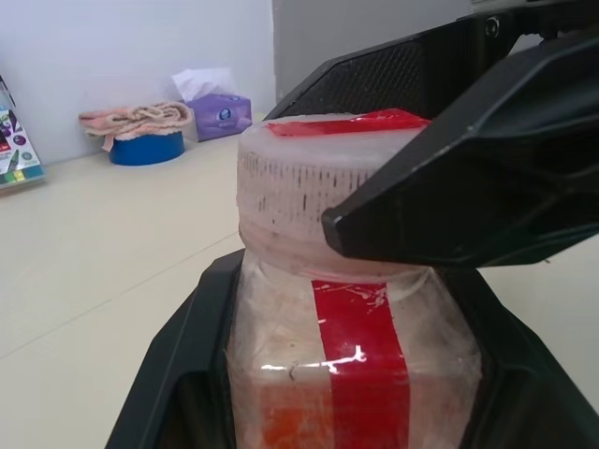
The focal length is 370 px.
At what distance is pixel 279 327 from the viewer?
0.062 meters

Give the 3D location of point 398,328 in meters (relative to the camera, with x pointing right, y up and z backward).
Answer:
(0.016, -0.017, -0.061)

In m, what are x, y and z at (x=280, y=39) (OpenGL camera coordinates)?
(-0.042, 0.408, -0.802)

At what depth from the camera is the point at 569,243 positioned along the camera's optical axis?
6.0cm

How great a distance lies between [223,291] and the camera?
70 mm

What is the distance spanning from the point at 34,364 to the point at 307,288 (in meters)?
0.243

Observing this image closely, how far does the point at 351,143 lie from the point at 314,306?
1.11 inches

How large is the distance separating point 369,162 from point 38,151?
0.631m

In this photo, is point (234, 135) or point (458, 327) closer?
point (458, 327)

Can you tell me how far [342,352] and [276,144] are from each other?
0.114 ft

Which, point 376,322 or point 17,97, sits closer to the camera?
point 376,322

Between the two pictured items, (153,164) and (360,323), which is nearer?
(360,323)

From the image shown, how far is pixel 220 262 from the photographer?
8.0 centimetres

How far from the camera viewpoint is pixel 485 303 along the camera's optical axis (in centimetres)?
6.8

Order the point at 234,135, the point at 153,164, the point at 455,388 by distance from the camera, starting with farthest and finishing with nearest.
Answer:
the point at 234,135
the point at 153,164
the point at 455,388

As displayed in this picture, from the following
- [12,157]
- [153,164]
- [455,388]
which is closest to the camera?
[455,388]

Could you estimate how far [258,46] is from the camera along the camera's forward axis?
0.789 meters

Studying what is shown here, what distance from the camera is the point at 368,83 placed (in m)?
0.089

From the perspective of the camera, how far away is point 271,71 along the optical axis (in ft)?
2.752

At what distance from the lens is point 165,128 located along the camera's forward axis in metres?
0.540

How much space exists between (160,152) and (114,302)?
0.335 meters

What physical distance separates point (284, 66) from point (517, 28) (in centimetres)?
79.4

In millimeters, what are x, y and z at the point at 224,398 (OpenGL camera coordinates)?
(-12, -28, -59)
